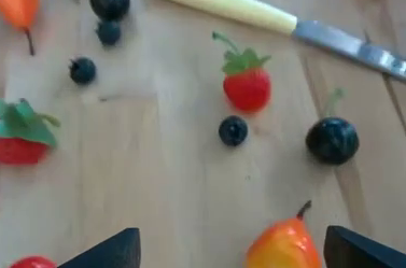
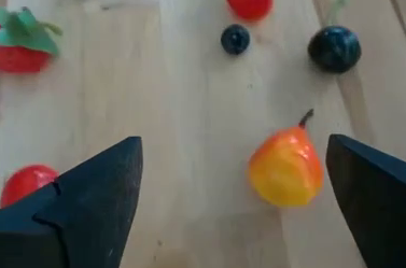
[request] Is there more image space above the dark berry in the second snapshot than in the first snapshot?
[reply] no
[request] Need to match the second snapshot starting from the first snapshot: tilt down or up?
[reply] down
